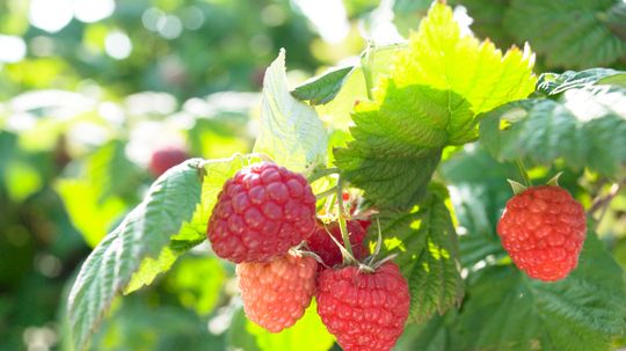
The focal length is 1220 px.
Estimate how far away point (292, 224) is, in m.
0.237
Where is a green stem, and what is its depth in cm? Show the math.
Pixel: (343, 219)
Edges: (337, 177), (352, 256)
Apparent size = sqrt((352 - 337)**2 + (256 - 177)**2) = 80 px
Physical size ~ 1.6 cm
Depth = focal length * physical size / apparent size = 1220 * 1.6 / 80 = 24.4 cm
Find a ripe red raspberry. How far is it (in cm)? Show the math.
Pixel: (261, 214)
Edges: (212, 245), (310, 185)
Apparent size = sqrt((310 - 212)**2 + (245 - 185)**2) = 115 px
Physical size ~ 2.2 cm
Depth = focal length * physical size / apparent size = 1220 * 2.2 / 115 = 23.3 cm
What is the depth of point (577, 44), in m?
0.313
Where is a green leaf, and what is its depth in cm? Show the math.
Pixel: (191, 226)
Edges: (128, 293), (239, 155)
Apparent size = sqrt((239 - 128)**2 + (293 - 155)**2) = 177 px
Physical size ~ 3.6 cm
Depth = focal length * physical size / apparent size = 1220 * 3.6 / 177 = 24.8 cm
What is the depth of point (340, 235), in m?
0.257
